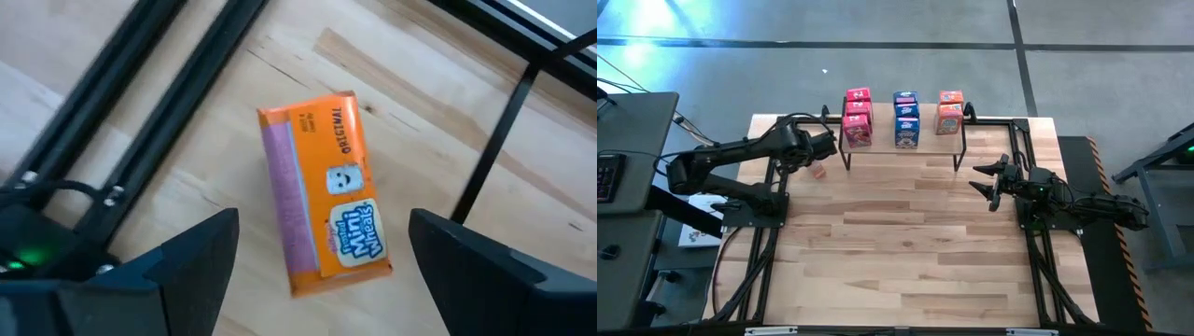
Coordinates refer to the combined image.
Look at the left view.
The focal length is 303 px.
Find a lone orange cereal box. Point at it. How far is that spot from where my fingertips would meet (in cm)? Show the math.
Where the fingertips would meet: at (328, 223), depth ≈ 11.0 cm
Lone orange cereal box: at (324, 195), depth ≈ 11.1 cm
Forward = object depth - fingertip depth = 11.1 - 11.0 = 0.1 cm
Right of the fingertips ≈ -0.1 cm
Down from the fingertips ≈ -1.0 cm
Straight-line distance = √(forward² + right² + down²) = √(0.1² + (-0.1)² + (-1.0)²) = 1.0 cm
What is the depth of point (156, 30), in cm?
22.6
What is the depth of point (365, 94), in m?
0.248
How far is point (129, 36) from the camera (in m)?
0.221
